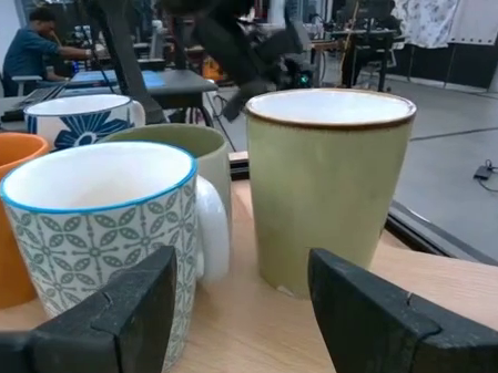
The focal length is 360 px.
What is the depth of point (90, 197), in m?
0.17
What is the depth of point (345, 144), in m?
0.17
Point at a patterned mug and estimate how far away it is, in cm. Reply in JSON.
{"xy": [92, 217], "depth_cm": 12.6}
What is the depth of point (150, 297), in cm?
7.6
